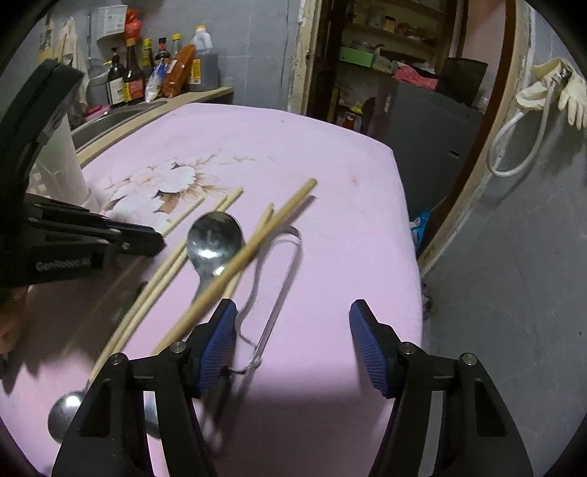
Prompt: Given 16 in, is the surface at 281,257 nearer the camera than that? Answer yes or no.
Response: yes

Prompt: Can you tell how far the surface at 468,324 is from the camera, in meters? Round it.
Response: 0.61

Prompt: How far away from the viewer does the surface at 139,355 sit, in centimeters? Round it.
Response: 10

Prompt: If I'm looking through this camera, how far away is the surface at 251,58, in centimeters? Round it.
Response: 54

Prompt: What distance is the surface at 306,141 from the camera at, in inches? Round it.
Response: 12

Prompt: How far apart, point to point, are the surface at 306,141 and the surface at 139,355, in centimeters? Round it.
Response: 32

